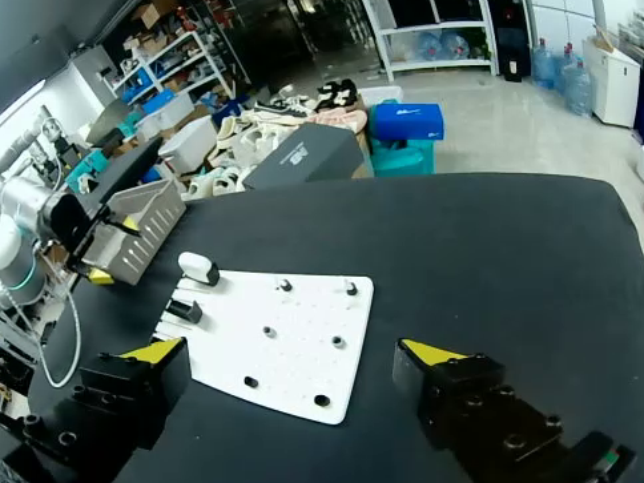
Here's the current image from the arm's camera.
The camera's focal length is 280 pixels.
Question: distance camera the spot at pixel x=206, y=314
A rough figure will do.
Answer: That's 344 millimeters.

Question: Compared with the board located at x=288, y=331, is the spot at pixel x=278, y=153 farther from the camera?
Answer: yes

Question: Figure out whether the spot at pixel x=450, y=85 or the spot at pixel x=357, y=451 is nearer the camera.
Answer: The spot at pixel x=357, y=451.

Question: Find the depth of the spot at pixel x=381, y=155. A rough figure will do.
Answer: 1232 millimeters from the camera.

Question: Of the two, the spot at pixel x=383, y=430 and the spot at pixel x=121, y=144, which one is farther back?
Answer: The spot at pixel x=121, y=144 is further away.

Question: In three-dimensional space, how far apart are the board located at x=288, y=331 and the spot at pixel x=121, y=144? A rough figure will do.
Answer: Looks like 3829 millimeters.

